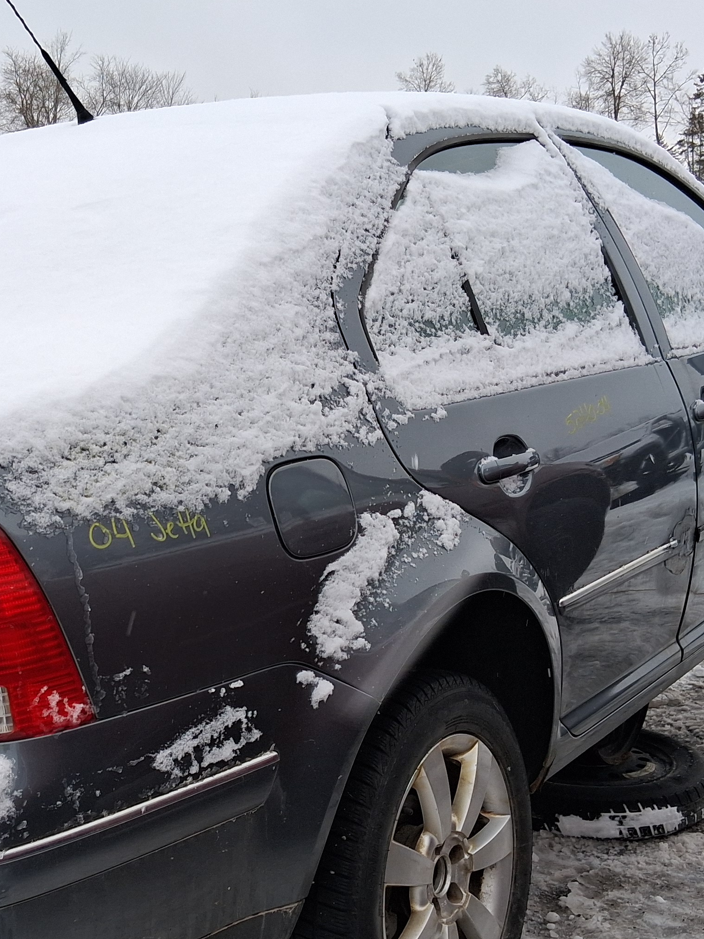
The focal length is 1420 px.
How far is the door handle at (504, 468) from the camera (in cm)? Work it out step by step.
Endpoints: (476, 473), (540, 460)
True span ≈ 9.4 cm
Span in pixels = √((540 - 476)² + (473 - 460)²) = 65 px
Distance = focal length · true span / span in pixels = 1420 · 9.4 / 65 = 205.4 cm
